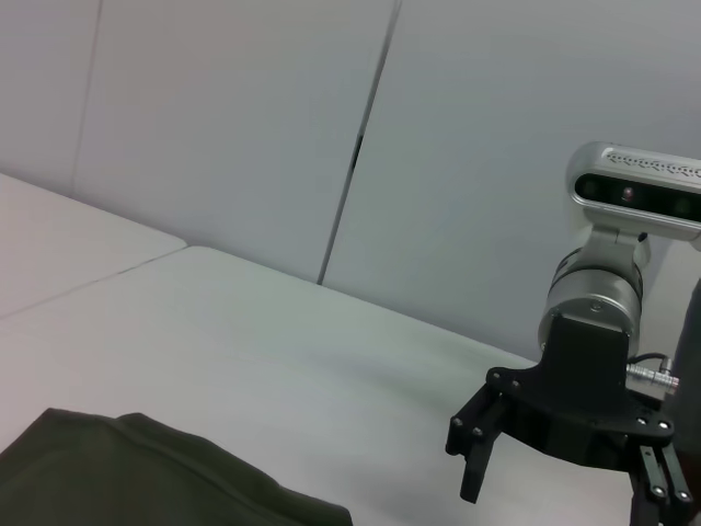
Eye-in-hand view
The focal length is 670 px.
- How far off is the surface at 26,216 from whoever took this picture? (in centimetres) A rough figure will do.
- 83 cm.
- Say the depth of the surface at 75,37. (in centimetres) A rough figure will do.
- 90 cm.
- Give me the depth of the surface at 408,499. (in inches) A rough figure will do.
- 19 in.
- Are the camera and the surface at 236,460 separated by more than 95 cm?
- No.
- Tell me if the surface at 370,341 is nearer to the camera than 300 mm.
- No.
